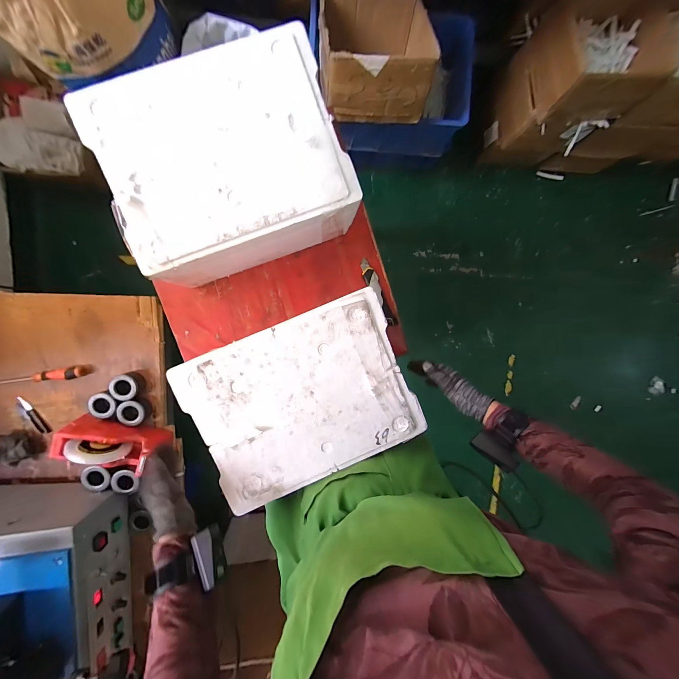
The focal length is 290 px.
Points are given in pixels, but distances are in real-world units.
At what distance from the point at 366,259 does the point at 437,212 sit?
85.1 centimetres

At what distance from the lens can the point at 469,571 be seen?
21.6 cm

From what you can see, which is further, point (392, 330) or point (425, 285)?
point (425, 285)

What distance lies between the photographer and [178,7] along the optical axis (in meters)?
1.058

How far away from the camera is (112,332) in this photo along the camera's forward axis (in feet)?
2.215

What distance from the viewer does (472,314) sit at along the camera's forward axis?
1.418 metres

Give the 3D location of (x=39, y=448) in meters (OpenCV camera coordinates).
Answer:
(-0.708, 0.258, 0.674)

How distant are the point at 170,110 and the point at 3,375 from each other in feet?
2.382

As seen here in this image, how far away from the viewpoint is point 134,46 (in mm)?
766

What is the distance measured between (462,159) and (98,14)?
1244 mm

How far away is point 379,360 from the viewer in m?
0.502

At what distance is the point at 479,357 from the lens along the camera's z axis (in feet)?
4.627

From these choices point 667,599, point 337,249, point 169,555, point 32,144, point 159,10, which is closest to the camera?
point 667,599

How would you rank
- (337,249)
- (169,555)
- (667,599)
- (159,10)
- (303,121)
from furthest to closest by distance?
1. (159,10)
2. (337,249)
3. (303,121)
4. (169,555)
5. (667,599)

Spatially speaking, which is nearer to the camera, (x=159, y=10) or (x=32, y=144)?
(x=159, y=10)

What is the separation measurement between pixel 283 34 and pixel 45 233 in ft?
4.344

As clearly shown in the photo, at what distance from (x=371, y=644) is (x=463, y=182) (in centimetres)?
154.8

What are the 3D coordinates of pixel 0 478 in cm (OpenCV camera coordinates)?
(-80.1, 33.0, 67.4)

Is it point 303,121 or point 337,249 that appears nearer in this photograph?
point 303,121

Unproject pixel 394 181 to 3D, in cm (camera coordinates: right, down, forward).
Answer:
(24.2, -70.1, 126.6)

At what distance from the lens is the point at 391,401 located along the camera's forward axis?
1.688 feet

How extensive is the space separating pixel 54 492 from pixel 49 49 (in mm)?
1169

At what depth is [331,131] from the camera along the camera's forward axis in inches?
18.25
